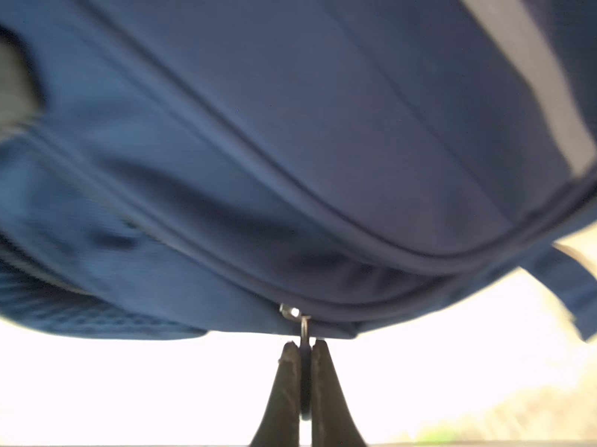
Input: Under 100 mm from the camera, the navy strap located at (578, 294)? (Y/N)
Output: N
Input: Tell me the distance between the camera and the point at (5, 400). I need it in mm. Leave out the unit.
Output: 140
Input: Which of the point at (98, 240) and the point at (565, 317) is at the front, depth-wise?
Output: point at (98, 240)
